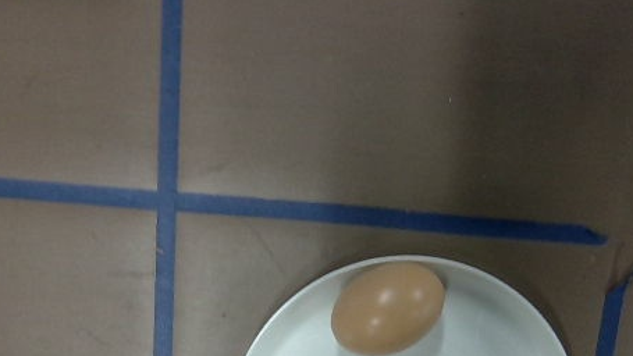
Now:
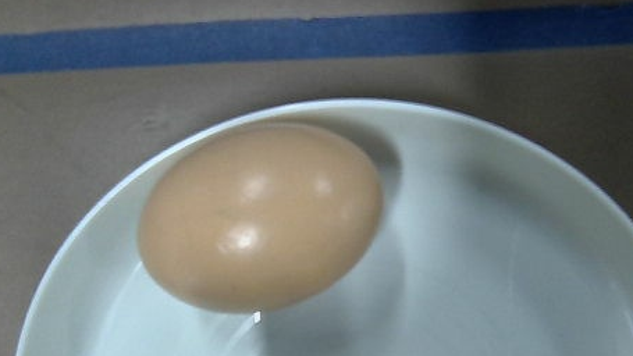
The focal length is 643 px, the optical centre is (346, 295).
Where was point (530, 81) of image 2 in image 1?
[511, 254]
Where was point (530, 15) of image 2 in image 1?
[514, 224]
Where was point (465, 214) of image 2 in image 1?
[473, 314]
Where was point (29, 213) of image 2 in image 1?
[249, 287]
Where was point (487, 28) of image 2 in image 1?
[493, 227]
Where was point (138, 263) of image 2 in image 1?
[307, 320]
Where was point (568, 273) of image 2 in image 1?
[520, 348]
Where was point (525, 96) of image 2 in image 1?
[507, 260]
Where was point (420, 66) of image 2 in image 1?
[459, 240]
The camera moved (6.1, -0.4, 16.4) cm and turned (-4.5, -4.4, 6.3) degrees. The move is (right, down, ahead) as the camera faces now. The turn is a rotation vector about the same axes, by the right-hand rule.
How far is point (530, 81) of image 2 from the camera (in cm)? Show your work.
Same point in image 1: (511, 254)
Lens distortion: small
Without the rotation = (511, 254) rotated by (4.5, 4.4, -6.3) degrees = (558, 180)
Shift in y = 180 - 81 = 99 px
Pixels from centre = 180 - 295 = -115 px
Depth = (focal length * move down - pixels from centre * move ahead) / shift = (643 * (-0.4) - (-115) * 16.4) / 99 = (-257.2 - (-1886)) / 99 = 1628.8 / 99 = 16.5 cm
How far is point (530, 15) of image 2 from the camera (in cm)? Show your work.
Same point in image 1: (514, 224)
Lens distortion: small
Without the rotation = (514, 224) rotated by (4.5, 4.4, -6.3) degrees = (558, 149)
Shift in y = 149 - 15 = 134 px
Pixels from centre = 149 - 295 = -146 px
Depth = (focal length * move down - pixels from centre * move ahead) / shift = (643 * (-0.4) - (-146) * 16.4) / 134 = (-257.2 - (-2394.4)) / 134 = 2137.2 / 134 = 15.9 cm
